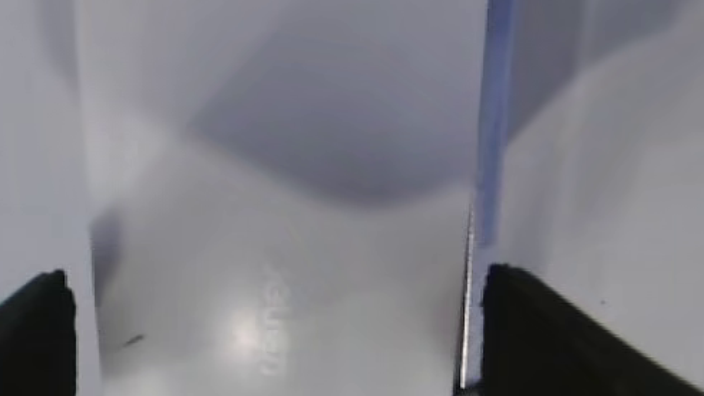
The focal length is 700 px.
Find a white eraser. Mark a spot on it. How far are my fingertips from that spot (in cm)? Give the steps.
Where the fingertips would meet: at (274, 313), depth ≈ 12.1 cm
White eraser: at (280, 180), depth ≈ 11.2 cm
Forward = object depth - fingertip depth = 11.2 - 12.1 = -0.9 cm
Right of the fingertips ≈ 0.1 cm
Down from the fingertips ≈ -2.3 cm
Straight-line distance = √(forward² + right² + down²) = √((-0.9)² + 0.1² + (-2.3)²) = 2.5 cm
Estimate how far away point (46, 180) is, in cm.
14.5
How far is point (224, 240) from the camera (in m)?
0.115
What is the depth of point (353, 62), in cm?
10.7
